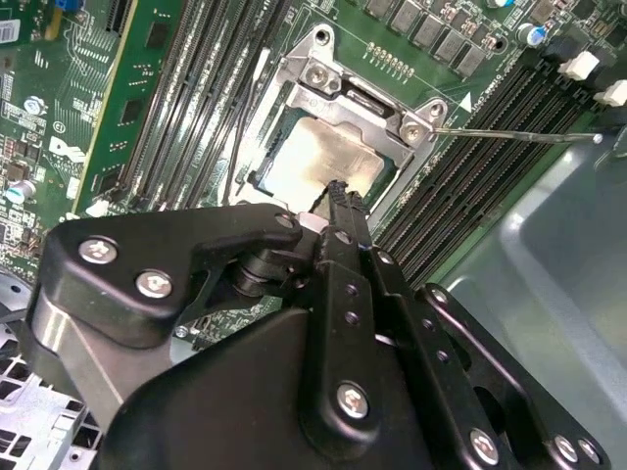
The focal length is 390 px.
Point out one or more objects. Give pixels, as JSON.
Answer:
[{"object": "thin lever", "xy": [519, 133]}]

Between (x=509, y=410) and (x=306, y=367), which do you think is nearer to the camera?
(x=306, y=367)

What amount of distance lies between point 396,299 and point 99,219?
0.071m

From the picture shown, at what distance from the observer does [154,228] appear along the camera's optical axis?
0.082 m

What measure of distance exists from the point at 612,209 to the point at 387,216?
0.294 ft

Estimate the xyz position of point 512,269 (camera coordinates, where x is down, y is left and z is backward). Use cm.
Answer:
(1.7, -9.2, -17.7)

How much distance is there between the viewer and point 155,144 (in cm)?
16.9

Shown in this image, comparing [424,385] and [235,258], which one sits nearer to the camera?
[424,385]

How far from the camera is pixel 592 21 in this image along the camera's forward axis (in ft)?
0.476

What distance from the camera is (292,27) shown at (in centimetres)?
14.7

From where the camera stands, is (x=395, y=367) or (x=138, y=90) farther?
(x=138, y=90)

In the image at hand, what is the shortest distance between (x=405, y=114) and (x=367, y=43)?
0.104ft

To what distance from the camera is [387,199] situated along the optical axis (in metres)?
0.184

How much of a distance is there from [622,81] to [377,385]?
15.1 cm

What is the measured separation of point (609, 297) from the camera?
0.440ft

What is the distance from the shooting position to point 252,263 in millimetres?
107

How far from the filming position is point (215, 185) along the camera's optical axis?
0.182 metres

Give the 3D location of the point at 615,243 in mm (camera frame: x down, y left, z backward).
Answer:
(4, -112, -141)
